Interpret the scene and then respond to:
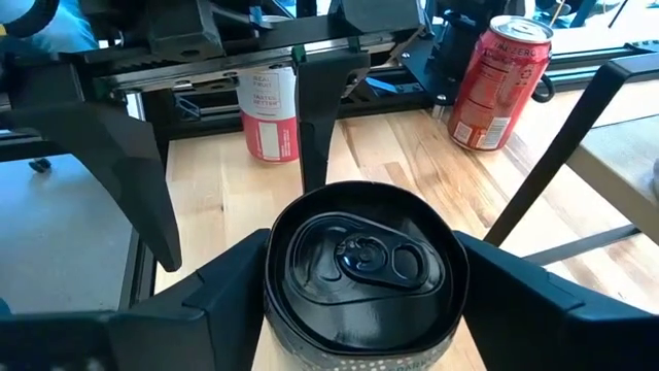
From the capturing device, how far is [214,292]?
0.07 metres

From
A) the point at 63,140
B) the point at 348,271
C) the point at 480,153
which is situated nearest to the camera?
the point at 348,271

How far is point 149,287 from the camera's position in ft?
0.79

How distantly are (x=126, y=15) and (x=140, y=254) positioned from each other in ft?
0.66

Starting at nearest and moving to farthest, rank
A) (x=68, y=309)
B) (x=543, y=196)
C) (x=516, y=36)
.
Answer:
(x=68, y=309) < (x=516, y=36) < (x=543, y=196)

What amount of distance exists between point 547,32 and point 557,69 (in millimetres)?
254

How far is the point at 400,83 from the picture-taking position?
1.384 feet

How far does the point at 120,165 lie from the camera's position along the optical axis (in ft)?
0.42

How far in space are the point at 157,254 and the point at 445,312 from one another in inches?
4.62

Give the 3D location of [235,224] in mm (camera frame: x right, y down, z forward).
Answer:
(-85, 33, 283)

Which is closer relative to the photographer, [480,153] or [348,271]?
[348,271]

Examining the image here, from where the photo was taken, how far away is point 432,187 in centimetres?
32.3

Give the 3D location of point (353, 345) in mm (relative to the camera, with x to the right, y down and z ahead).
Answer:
(4, 40, 82)

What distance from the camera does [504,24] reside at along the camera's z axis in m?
0.30

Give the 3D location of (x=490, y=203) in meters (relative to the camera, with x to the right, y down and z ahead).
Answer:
(0.145, 0.017, 0.312)

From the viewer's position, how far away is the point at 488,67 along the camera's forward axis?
301 mm

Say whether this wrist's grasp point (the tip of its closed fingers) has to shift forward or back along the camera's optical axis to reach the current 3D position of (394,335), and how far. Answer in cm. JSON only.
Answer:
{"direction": "back", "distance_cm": 2.6}

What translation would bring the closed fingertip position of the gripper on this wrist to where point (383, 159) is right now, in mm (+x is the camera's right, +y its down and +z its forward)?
(39, -45, 238)

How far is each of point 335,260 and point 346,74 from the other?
7.6cm

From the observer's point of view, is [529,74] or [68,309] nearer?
[68,309]

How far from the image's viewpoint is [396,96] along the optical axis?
39.0cm

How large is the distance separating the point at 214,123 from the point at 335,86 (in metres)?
0.26

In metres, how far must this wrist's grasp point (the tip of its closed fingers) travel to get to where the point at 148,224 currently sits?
0.09

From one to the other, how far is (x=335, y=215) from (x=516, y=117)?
0.980 feet

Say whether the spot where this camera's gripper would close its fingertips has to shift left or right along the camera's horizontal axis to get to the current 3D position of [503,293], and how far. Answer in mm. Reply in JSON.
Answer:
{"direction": "right", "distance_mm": 28}

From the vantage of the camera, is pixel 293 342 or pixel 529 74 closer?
pixel 293 342

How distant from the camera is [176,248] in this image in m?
0.15
